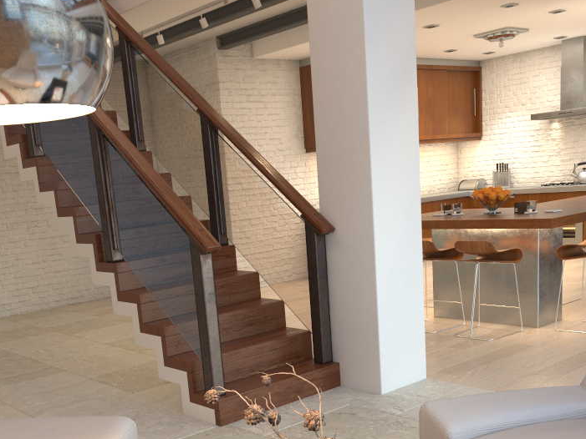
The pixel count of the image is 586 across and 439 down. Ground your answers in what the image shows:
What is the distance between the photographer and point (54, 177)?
5.53 m

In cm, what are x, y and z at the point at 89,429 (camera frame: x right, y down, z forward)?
(-77, 78, 262)

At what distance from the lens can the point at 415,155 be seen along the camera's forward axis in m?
4.67

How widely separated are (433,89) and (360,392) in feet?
24.0

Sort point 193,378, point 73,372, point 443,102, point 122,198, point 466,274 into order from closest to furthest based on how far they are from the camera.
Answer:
point 193,378 < point 122,198 < point 73,372 < point 466,274 < point 443,102

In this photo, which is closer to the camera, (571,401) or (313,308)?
(571,401)

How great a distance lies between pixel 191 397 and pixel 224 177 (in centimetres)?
174

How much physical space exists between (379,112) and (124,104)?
2641mm

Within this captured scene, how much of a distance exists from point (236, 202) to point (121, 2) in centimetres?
242

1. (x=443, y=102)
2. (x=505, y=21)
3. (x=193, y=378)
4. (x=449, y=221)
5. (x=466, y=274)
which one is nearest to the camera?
(x=193, y=378)

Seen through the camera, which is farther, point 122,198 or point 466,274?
point 466,274

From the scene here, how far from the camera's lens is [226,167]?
17.4 feet

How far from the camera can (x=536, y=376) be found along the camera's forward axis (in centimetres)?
465

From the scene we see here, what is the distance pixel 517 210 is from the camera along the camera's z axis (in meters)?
6.22

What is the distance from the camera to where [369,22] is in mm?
4385

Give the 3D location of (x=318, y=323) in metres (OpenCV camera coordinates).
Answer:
(0.17, 0.67, 4.70)

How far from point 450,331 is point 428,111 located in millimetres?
5515

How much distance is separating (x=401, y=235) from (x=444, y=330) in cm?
188

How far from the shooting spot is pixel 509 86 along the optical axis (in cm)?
1150

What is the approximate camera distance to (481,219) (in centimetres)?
586

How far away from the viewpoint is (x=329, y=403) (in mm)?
4369

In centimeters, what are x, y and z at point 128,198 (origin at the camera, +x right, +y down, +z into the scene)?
(-104, -13, 463)

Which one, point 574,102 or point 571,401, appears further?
point 574,102
